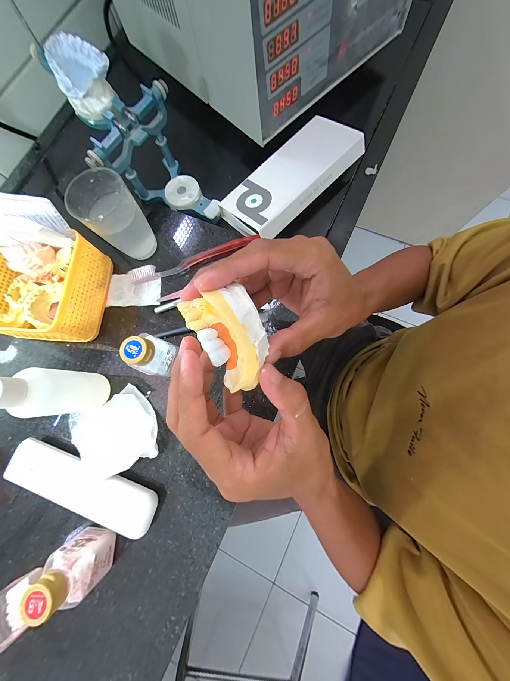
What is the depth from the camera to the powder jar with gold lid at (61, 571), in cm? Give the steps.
Opposite edges: (110, 530), (24, 624)
Real size parallel to the image plane ≈ 12.5 cm
Size in pixels = √((110 − 24)² + (624 − 530)²) = 127 px
Focal length ≈ 220 px
Depth = focal length × real size ÷ size in pixels = 220 × 12.5 ÷ 127 = 21.7 cm
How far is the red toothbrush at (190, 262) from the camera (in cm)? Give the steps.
Opposite edges: (128, 275), (259, 237)
Real size parallel to the image plane ≈ 19.3 cm
Size in pixels = √((259 − 128)² + (275 − 237)²) = 136 px
Depth = focal length × real size ÷ size in pixels = 220 × 19.3 ÷ 136 = 31.2 cm
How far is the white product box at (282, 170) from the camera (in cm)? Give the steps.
Opposite edges: (236, 230), (350, 127)
Real size parallel to the image plane ≈ 22.6 cm
Size in pixels = √((350 − 236)² + (230 − 127)²) = 154 px
Depth = focal length × real size ÷ size in pixels = 220 × 22.6 ÷ 154 = 32.3 cm
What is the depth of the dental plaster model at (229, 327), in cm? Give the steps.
Opposite edges: (204, 293), (254, 389)
Real size parallel to the image plane ≈ 6.3 cm
Size in pixels = √((254 − 204)² + (389 − 293)²) = 108 px
Depth = focal length × real size ÷ size in pixels = 220 × 6.3 ÷ 108 = 12.8 cm
